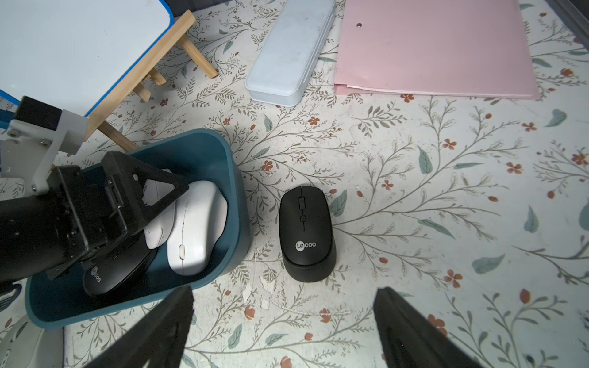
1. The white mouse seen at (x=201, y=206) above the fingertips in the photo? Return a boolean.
true
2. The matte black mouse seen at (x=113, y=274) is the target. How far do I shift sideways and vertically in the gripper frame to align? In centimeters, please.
left: 20.3 cm; down: 11.3 cm
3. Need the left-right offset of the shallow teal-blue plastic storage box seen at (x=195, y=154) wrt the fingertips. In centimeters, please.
left: 12.2 cm
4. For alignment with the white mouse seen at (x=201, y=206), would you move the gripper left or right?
left
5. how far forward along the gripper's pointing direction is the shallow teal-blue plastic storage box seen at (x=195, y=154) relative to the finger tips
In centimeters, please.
~19.7 cm
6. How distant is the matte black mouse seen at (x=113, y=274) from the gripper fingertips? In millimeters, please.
~256 mm
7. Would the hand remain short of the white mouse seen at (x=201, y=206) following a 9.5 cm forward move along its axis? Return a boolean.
true
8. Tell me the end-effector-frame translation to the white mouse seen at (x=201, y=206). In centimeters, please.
left: 10.4 cm; down: 5.0 cm; forward: 14.8 cm
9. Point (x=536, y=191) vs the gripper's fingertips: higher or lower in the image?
higher
